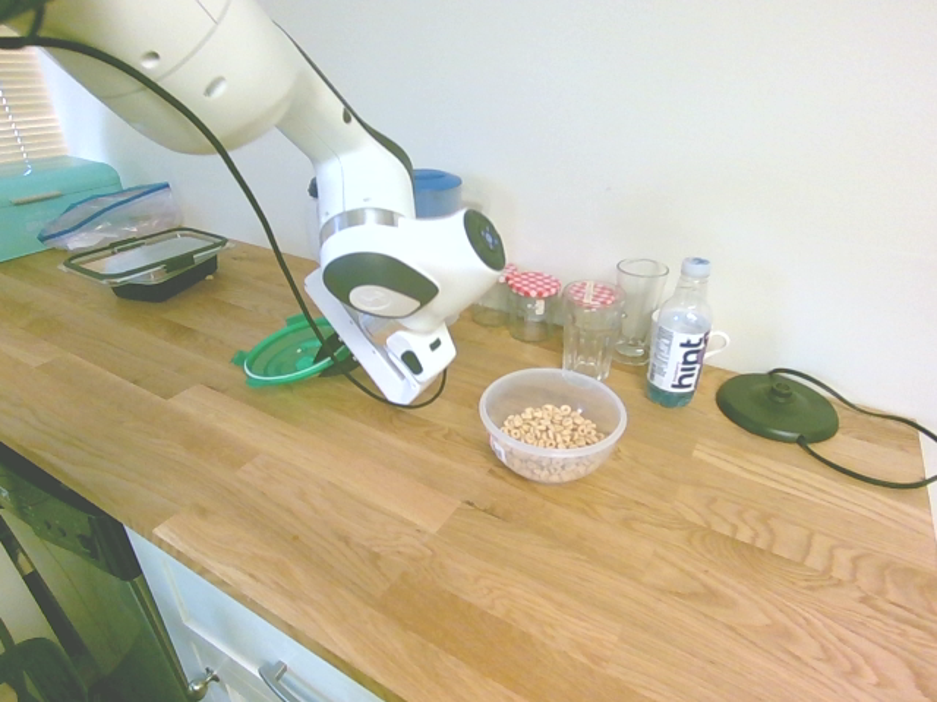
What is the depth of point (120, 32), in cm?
27.5
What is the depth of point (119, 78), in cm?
29.6
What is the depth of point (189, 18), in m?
0.287
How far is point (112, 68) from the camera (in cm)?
29.0
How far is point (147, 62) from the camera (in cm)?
29.0
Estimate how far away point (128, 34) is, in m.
0.277
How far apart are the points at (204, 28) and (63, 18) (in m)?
0.100
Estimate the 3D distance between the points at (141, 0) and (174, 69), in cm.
3.3
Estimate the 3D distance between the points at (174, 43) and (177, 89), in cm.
2.4
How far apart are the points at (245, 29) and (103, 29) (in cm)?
7.0
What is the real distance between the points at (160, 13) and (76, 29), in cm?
5.9
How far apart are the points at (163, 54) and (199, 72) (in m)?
0.019
